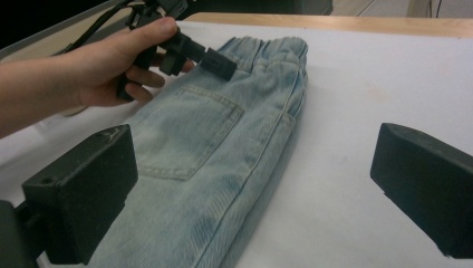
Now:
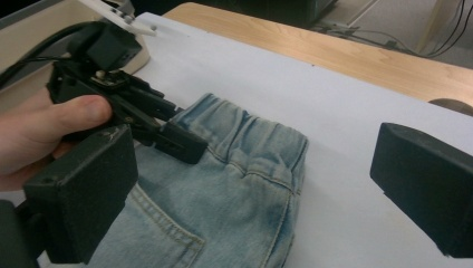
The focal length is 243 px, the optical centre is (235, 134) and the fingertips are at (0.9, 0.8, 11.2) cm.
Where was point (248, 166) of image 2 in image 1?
[268, 63]
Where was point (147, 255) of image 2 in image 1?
[206, 113]
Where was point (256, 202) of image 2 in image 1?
[277, 76]
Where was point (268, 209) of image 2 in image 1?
[285, 76]
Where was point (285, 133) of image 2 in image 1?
[291, 39]
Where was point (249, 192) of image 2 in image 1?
[271, 74]
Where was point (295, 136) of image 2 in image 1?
[298, 40]
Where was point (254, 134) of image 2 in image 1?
[270, 48]
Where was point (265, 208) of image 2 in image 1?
[284, 77]
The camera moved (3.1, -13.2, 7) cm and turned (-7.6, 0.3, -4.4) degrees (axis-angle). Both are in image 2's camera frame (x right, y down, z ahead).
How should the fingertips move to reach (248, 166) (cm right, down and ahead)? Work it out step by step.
Match in image 1: (268, 63)
Lens distortion: small
Corrected for the turn = (268, 63) rotated by (7.6, -0.3, 4.4) degrees = (275, 29)
Disparity in y = 29 - 166 = -137 px
Pixels from centre = 29 - 134 = -105 px
Depth = (focal length · move down - pixels from centre · move ahead) / disparity = (243 · (-13.2) - (-105) · 7) / (-137) = (-3207.6 - (-735)) / (-137) = -2472.6 / (-137) = 18.0 cm
Right of the camera = (x - centre x) · depth / focal length = (248 - 235) · 18.0 / 243 = 1.0 cm
Down from the camera = (y - centre y) · depth / focal length = (166 - 134) · 18.0 / 243 = 2.4 cm
Offset = (right, down, depth) - fingertips = (1.0, 2.4, 18.0) - (0.9, 0.8, 11.2) = (0.1, 1.6, 6.8) cm
Would the fingertips close on that exact spot? no
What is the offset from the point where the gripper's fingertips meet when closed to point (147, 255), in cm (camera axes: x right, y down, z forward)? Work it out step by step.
Match in image 1: (206, 113)
Lens distortion: small
Corrected for the turn = (206, 113) rotated by (7.6, -0.3, 4.4) degrees = (207, 78)
Disparity in y = 78 - 255 = -177 px
Pixels from centre = 78 - 134 = -56 px
Depth = (focal length · move down - pixels from centre · move ahead) / disparity = (243 · (-13.2) - (-56) · 7) / (-177) = (-3207.6 - (-392)) / (-177) = -2815.6 / (-177) = 15.9 cm
Right of the camera = (x - centre x) · depth / focal length = (147 - 235) · 15.9 / 243 = -5.8 cm
Down from the camera = (y - centre y) · depth / focal length = (255 - 134) · 15.9 / 243 = 7.9 cm
Offset = (right, down, depth) - fingertips = (-5.8, 7.9, 15.9) - (0.9, 0.8, 11.2) = (-6.7, 7.1, 4.7) cm
Would the fingertips close on that exact spot? no
